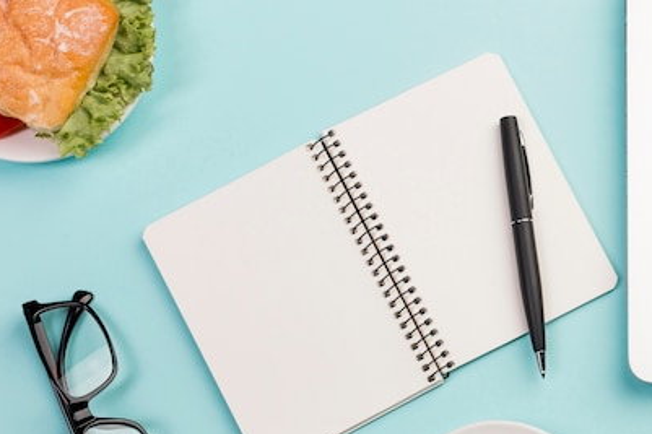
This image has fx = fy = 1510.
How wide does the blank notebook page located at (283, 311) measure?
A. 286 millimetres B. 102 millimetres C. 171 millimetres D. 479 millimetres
B. 102 millimetres
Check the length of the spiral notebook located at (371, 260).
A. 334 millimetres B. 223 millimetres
B. 223 millimetres
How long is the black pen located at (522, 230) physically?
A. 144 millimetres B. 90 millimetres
A. 144 millimetres
